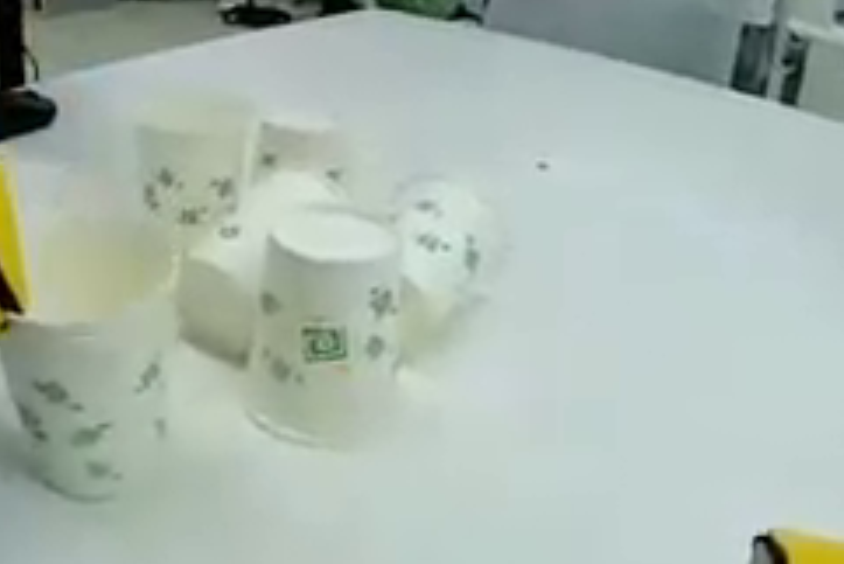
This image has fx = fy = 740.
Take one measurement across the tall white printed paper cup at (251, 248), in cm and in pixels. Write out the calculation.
Real span ≈ 10.2 cm
Opposite edges: (193, 342), (299, 172)
Apparent span = √((299 - 193)² + (342 - 172)²) = 200 px
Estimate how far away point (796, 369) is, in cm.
37.1
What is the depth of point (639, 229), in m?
0.538
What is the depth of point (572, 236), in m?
0.516
